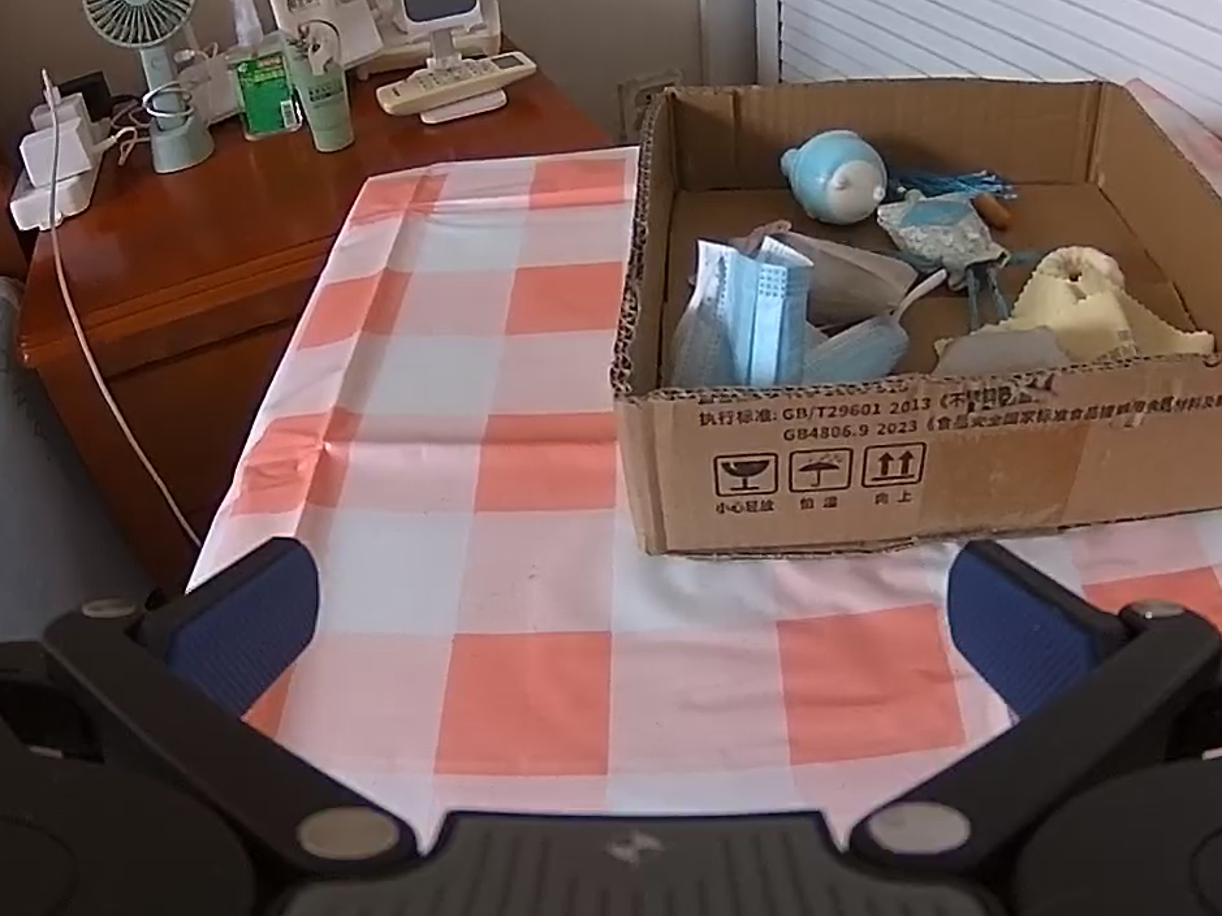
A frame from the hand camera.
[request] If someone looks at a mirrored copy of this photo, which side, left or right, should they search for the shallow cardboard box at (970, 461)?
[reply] Left.
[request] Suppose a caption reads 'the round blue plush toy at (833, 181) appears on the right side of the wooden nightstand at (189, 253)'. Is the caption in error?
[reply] No.
